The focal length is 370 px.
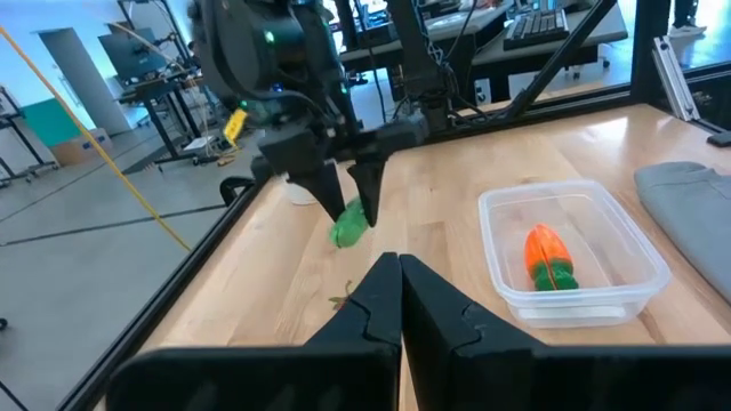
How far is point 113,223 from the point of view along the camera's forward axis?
134.43 inches

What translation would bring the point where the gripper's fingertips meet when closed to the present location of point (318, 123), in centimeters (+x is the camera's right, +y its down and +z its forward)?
(-5.1, -8.8, 19.0)

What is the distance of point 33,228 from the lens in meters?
3.842

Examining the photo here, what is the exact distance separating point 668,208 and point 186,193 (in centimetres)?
386.9

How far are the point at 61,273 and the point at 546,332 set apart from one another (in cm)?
350.2

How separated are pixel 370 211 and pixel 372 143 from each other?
76 mm

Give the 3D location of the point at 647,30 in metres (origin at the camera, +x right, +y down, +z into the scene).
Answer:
(0.451, -0.290, 0.592)

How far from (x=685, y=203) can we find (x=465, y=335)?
0.425 meters

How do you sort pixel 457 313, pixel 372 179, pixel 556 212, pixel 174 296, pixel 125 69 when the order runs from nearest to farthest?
pixel 457 313, pixel 372 179, pixel 556 212, pixel 174 296, pixel 125 69

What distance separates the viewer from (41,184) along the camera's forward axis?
516.6 centimetres

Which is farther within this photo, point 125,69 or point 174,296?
point 125,69

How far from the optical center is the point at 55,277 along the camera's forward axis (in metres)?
2.722

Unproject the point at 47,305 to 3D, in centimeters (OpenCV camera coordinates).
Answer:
(-210.6, 63.3, 239.7)

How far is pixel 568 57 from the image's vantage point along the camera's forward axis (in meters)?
0.628

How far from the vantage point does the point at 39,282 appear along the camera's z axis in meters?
2.711

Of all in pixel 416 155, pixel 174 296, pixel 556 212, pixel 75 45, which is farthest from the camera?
pixel 75 45

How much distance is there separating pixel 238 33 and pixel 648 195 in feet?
1.400

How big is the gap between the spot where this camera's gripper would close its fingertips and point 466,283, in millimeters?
285

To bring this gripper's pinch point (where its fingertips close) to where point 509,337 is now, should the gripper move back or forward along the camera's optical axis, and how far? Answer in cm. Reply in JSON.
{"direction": "back", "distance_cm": 4.9}

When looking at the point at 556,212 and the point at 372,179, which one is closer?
the point at 372,179

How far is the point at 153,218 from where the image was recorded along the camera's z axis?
3.258 m

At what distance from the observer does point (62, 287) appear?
2.570 metres

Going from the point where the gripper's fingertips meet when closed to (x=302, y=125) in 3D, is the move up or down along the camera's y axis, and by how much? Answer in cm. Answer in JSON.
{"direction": "up", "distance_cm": 8.6}

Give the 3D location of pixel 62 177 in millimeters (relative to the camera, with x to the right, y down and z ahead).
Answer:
(-4396, -451, 5245)

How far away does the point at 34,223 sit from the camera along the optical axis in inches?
158.67

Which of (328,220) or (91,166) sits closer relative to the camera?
(328,220)

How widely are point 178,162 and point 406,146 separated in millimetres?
5086
